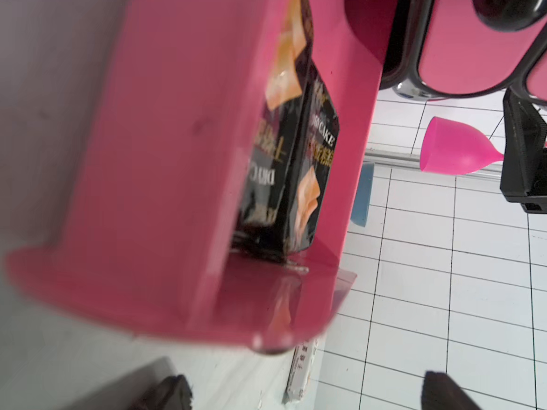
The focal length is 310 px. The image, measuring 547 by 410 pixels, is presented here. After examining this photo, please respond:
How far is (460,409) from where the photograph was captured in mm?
72

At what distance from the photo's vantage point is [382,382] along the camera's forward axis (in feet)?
2.181

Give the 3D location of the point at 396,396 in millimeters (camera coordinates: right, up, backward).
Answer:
(263, -381, -650)

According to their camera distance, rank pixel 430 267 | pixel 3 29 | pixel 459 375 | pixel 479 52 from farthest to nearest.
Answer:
pixel 430 267 → pixel 459 375 → pixel 479 52 → pixel 3 29

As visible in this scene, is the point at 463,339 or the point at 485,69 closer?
the point at 485,69

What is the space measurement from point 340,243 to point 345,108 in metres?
0.065

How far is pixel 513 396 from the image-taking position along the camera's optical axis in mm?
607

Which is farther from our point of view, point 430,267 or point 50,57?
point 430,267

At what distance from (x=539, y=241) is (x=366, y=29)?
32.23 inches

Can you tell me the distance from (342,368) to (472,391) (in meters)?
0.267

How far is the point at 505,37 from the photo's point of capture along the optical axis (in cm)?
14.3

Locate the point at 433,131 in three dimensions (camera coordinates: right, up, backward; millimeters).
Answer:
(257, 110, -488)

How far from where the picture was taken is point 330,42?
14.4 cm

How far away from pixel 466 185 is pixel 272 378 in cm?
77.1

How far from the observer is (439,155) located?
476mm

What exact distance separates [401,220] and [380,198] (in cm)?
7.7

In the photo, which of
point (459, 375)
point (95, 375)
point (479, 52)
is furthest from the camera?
point (459, 375)

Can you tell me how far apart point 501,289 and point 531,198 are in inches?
23.98

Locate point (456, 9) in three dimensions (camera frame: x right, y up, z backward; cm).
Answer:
(8.4, 8.4, -13.9)

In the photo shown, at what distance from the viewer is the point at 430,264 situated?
0.740m

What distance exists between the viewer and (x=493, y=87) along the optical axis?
16.7 centimetres

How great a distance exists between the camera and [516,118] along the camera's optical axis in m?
0.217
